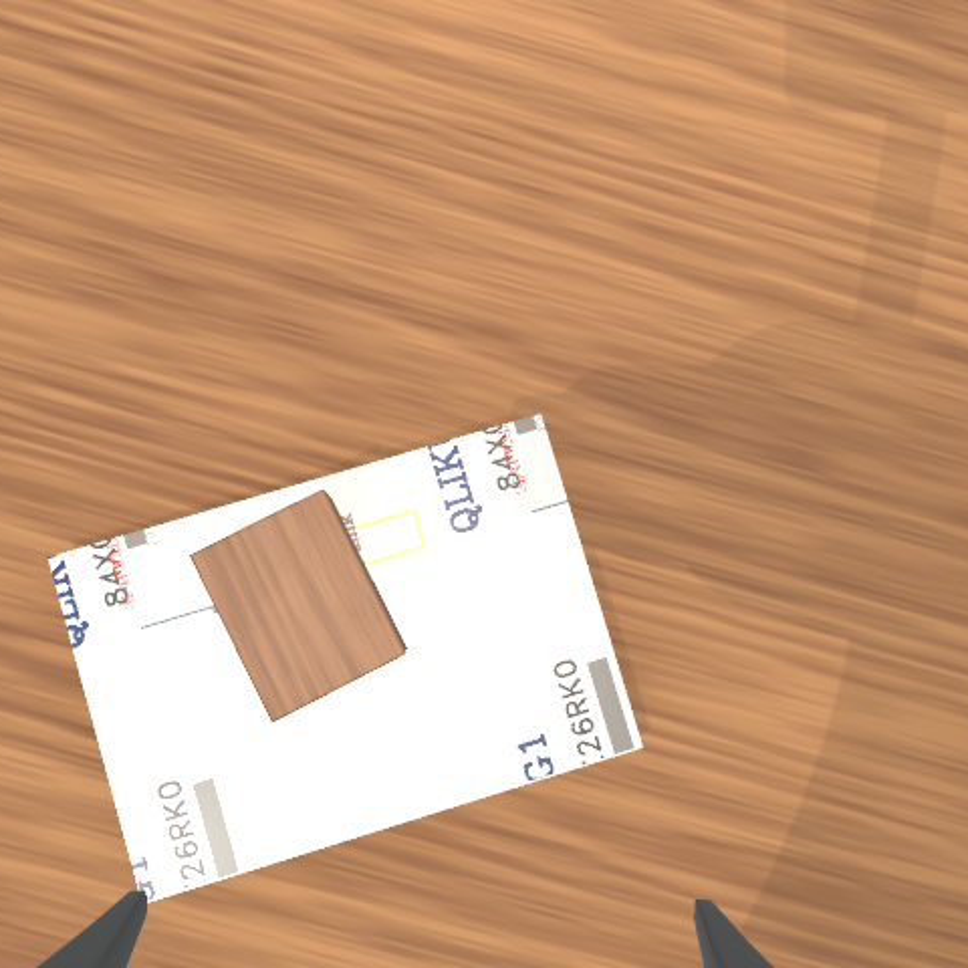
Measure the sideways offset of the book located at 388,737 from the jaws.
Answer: Left by 1.1 in.
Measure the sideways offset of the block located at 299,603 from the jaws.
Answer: Left by 2.1 in.
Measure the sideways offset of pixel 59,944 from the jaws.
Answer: Left by 6.0 in.
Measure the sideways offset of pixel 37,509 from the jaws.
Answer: Left by 6.5 in.
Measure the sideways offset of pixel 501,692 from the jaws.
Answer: Right by 0.5 in.
